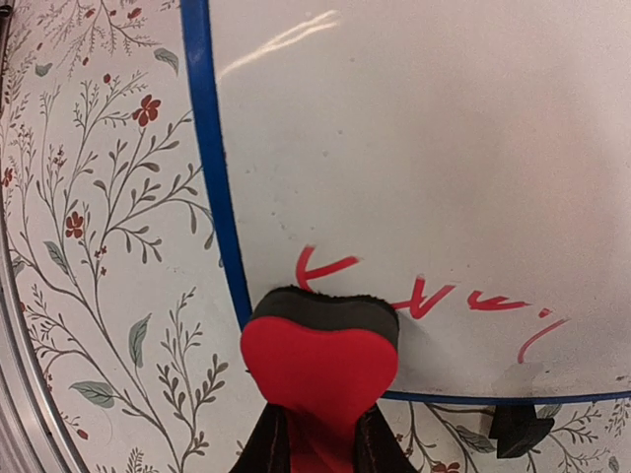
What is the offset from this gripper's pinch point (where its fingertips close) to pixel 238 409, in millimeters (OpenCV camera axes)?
(-37, 27, 43)

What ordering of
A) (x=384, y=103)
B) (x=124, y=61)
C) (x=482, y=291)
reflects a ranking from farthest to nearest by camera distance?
1. (x=124, y=61)
2. (x=482, y=291)
3. (x=384, y=103)

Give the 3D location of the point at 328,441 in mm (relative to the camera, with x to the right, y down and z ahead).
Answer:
(3, 59, 84)

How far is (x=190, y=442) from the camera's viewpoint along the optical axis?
13.4 cm

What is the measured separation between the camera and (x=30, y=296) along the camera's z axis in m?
0.151

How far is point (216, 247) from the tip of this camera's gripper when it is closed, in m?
0.087

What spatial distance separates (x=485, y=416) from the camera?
128 millimetres

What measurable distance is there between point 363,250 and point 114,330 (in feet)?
0.457

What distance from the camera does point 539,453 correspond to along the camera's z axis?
12.2 cm

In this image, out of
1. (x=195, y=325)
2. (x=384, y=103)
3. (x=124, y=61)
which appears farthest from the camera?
(x=124, y=61)

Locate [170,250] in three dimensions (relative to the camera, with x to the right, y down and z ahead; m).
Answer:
(-0.070, 0.008, 0.150)

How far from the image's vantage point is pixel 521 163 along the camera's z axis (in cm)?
6.0

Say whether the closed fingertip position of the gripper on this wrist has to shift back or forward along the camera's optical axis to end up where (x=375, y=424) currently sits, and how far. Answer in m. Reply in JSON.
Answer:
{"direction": "back", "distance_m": 0.018}

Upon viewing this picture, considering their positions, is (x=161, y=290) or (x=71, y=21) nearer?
(x=161, y=290)

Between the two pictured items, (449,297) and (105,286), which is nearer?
(449,297)

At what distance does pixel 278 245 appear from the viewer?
8.1 centimetres

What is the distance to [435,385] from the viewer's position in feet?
0.362

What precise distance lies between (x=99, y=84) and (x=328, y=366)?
21.7cm

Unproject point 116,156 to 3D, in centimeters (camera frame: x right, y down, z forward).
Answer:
(-11.2, -4.4, 16.1)

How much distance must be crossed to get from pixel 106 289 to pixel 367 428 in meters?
0.143

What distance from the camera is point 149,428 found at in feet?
0.445

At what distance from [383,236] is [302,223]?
19 millimetres

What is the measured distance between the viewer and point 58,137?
0.550 ft

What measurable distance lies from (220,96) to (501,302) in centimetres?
8.6

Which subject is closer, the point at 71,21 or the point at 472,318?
the point at 472,318

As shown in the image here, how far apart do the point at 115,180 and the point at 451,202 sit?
0.546 feet

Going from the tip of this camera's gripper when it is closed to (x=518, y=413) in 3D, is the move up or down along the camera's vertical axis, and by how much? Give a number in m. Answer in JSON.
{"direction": "down", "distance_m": 0.023}
